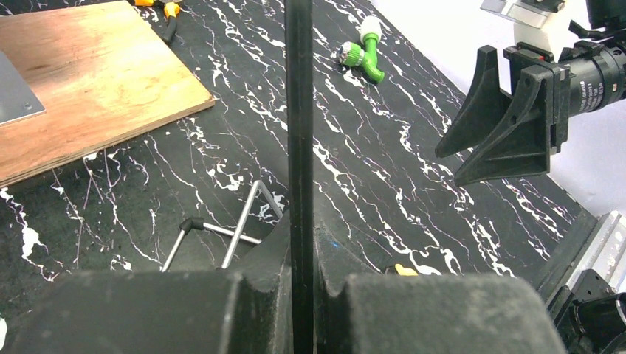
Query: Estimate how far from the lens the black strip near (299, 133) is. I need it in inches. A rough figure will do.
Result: Approx. 3 inches
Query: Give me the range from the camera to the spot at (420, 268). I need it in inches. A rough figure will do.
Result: Approx. 15 inches
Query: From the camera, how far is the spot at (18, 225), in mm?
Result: Approx. 282 millimeters
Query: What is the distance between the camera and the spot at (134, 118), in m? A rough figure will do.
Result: Approx. 0.36 meters
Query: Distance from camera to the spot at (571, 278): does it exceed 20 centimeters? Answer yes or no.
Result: Yes
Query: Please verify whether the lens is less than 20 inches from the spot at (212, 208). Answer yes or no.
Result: Yes
